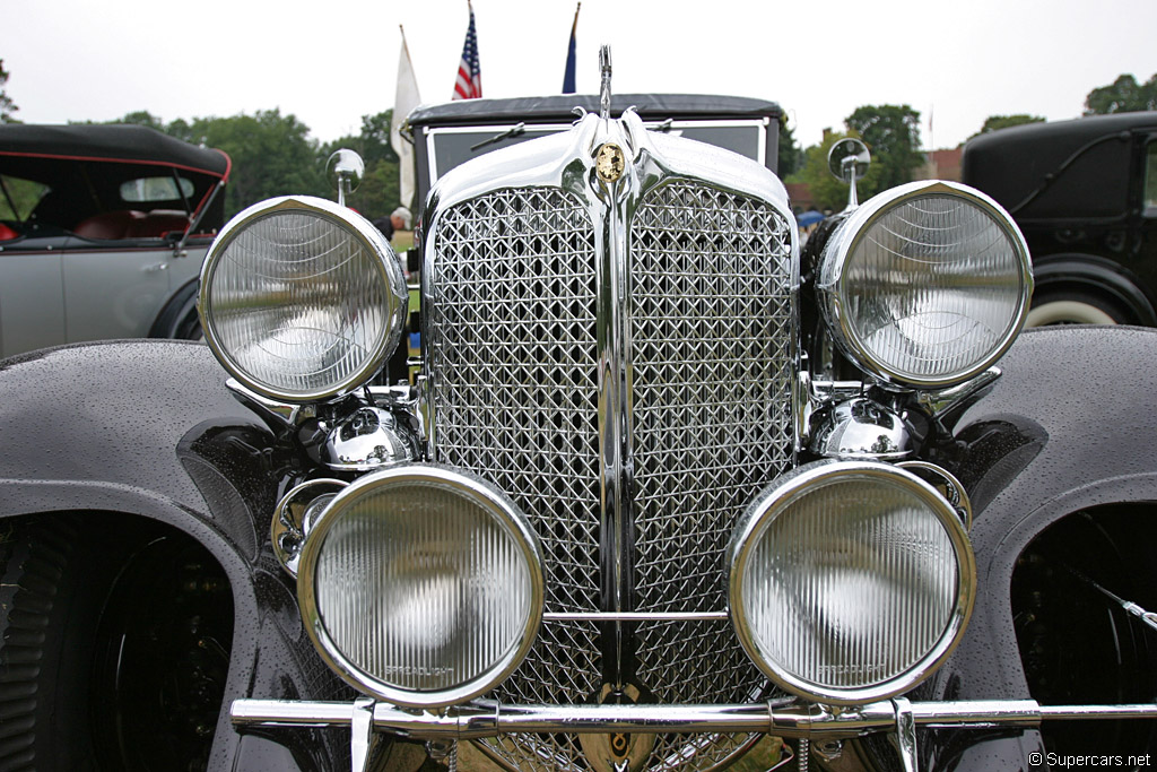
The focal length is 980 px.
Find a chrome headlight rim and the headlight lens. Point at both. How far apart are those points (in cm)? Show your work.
Chrome headlight rim: at (478, 496), depth ~ 120.8 cm
Headlight lens: at (851, 581), depth ~ 124.5 cm
Offset across the image ~ 48.2 cm
Depth offset = 124.5 - 120.8 = 3.7 cm
Total distance = sqrt(offset across the image**2 + depth offset**2) = sqrt(48.2**2 + 3.7**2) = 48.3 cm
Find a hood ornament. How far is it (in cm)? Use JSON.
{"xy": [605, 81], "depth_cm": 147.7}
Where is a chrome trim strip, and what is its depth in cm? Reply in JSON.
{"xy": [635, 616], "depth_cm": 127.4}
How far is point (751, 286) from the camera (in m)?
1.51
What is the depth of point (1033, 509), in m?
1.53
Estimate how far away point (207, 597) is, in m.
1.75
